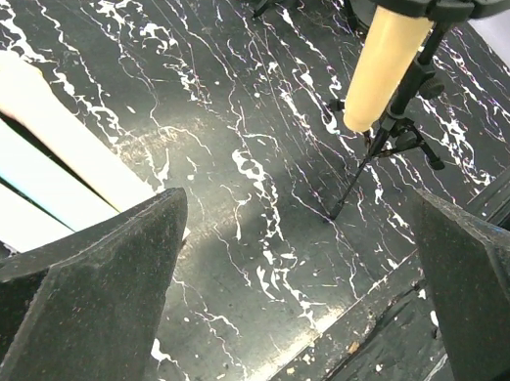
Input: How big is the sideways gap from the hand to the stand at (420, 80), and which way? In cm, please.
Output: 10.3 cm right
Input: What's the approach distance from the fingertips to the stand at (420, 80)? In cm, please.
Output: 18.1 cm
